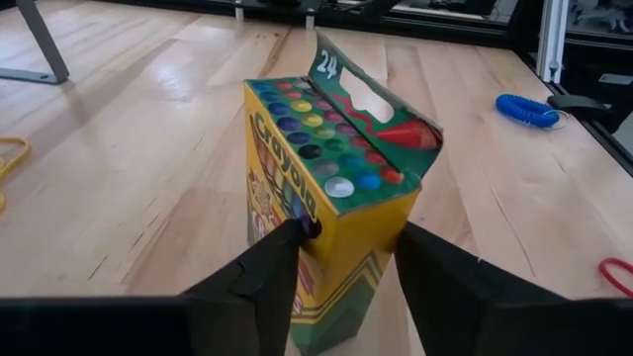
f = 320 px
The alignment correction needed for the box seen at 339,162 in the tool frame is 0.4 cm to the left and 2.9 cm up.
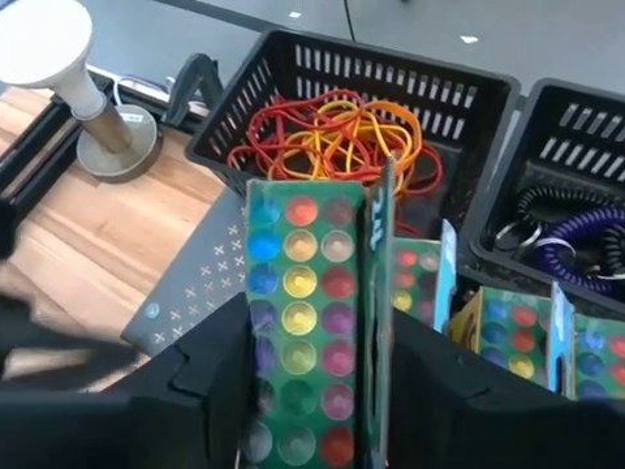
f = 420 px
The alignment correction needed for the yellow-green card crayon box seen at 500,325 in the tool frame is 5.7 cm to the right and 1.2 cm down.
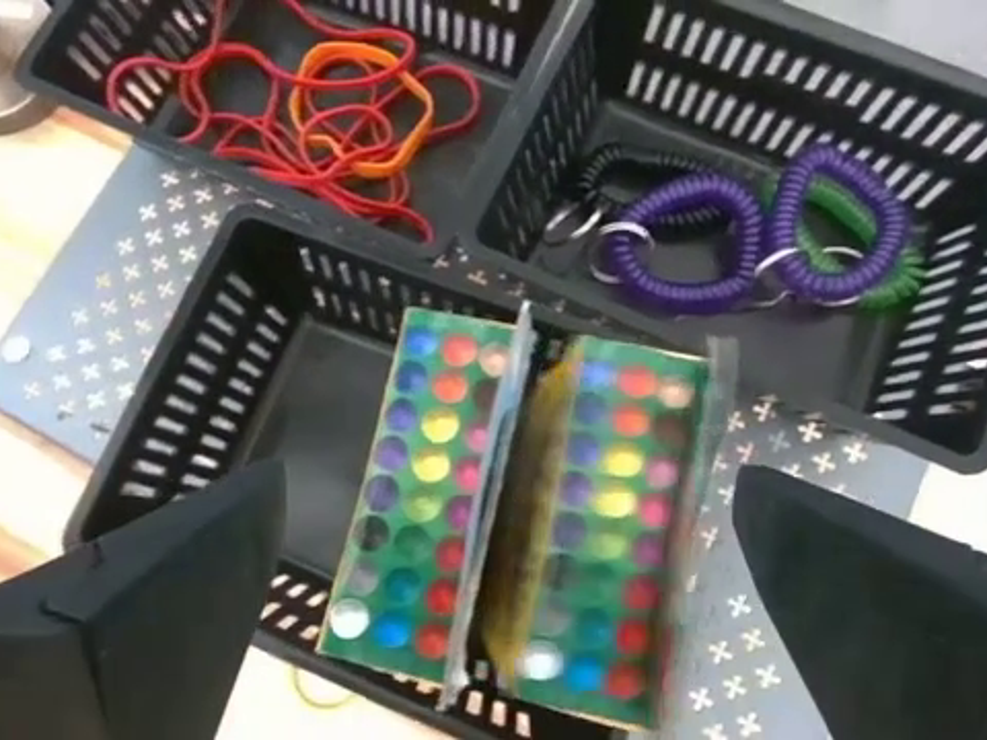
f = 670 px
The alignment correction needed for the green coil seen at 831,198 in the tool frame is 12.0 cm to the right and 3.2 cm up.
